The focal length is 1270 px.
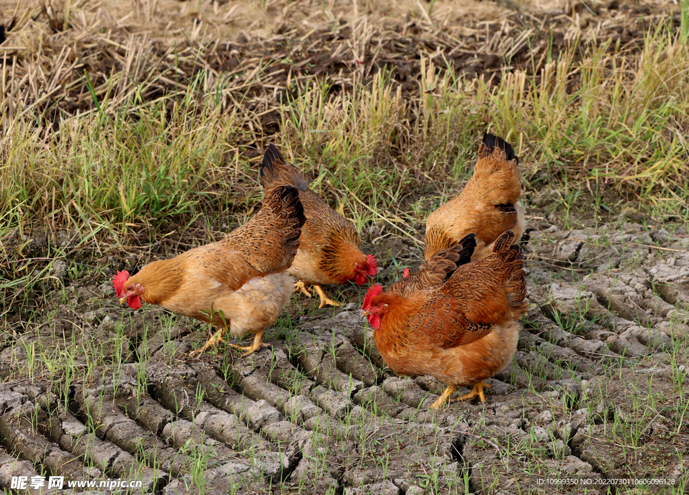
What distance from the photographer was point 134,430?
6016 mm

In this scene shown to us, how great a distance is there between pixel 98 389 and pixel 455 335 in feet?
6.11

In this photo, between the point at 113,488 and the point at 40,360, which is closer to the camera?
the point at 113,488

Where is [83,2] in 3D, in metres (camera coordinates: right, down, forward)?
(-2.82, -2.65, 13.70)

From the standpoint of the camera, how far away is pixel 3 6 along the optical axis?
1398 centimetres

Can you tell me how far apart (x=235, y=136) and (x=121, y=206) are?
2.06m

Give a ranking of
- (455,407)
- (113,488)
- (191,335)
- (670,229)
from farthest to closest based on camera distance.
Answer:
(670,229) > (191,335) > (455,407) > (113,488)

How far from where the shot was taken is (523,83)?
11203mm

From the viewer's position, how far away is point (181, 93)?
35.7ft

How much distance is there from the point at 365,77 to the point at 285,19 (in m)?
2.01

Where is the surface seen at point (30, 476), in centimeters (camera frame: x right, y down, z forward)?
(-135, 98, 545)

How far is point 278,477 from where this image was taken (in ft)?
18.1

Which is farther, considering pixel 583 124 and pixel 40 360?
pixel 583 124

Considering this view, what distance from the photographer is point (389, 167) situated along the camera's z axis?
1080 cm

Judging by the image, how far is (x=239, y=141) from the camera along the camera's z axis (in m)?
10.9

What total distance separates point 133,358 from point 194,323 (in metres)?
0.78

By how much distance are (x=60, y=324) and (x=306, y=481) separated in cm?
286

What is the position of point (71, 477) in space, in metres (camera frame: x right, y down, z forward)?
(-1.18, 0.99, 5.48)

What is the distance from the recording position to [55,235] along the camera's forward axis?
8.82m

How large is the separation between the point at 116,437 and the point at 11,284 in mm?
2298

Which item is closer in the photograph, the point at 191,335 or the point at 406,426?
the point at 406,426

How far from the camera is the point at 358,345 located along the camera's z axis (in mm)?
7473

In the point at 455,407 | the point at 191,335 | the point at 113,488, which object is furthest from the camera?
the point at 191,335
